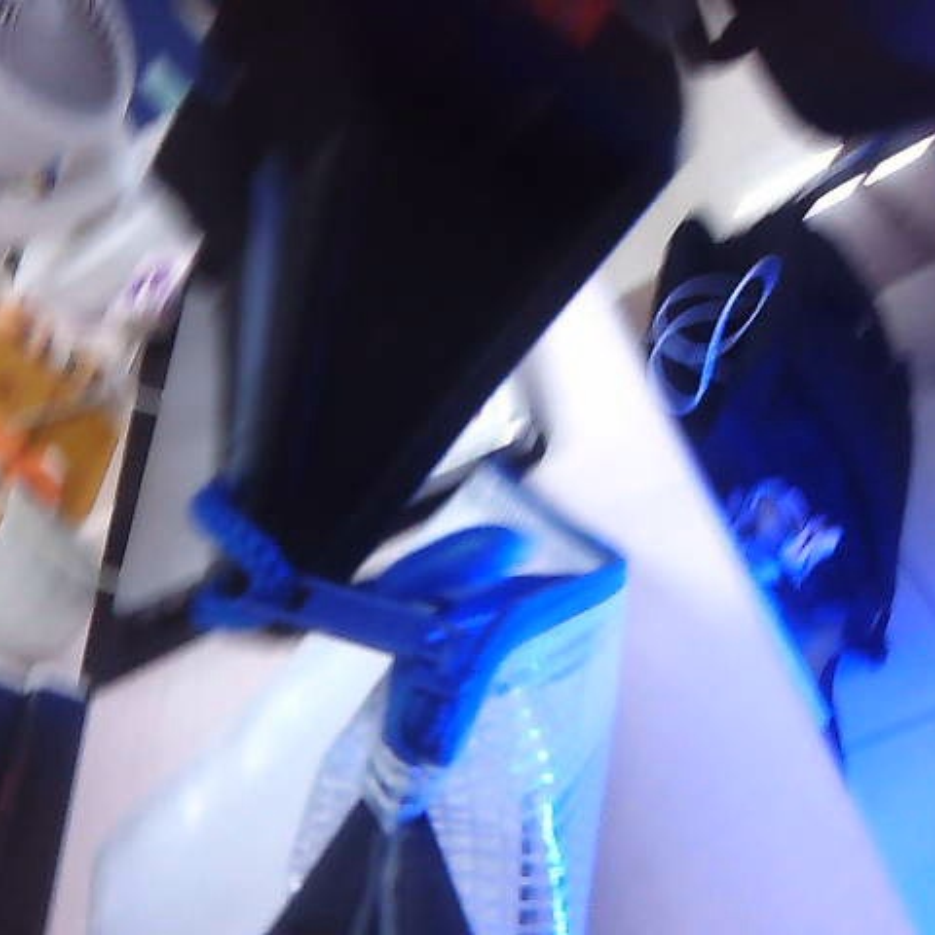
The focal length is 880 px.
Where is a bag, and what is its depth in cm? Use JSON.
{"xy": [768, 339], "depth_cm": 88.4}
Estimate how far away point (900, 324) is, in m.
1.271
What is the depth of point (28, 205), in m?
0.664
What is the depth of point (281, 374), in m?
0.112
